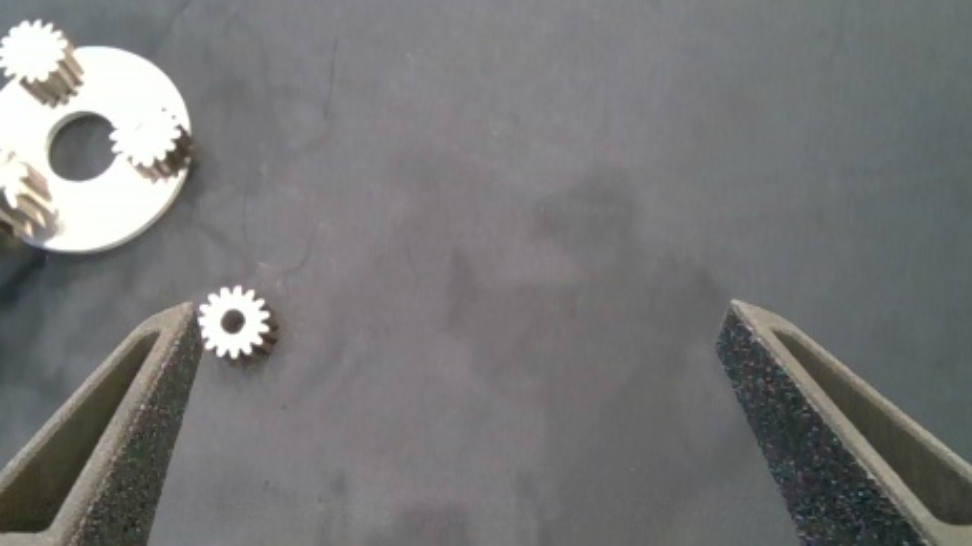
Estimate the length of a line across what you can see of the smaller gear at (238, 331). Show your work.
True span ≈ 4.2 cm
Edge pixels: (228, 289), (246, 358)
Apparent span = sqrt((246 - 228)^2 + (358 - 289)^2) = 71 px
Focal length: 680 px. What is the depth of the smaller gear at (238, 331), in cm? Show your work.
Distance from the camera = focal length * true span / apparent span = 680 * 4.2 / 71 = 40.2 cm
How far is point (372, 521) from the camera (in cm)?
39.3
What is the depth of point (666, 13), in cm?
44.1
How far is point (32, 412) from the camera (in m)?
0.412
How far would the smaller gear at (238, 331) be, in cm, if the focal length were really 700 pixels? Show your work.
Distance from the camera = focal length * true span / apparent span = 700 * 4.2 / 71 = 41.4 cm
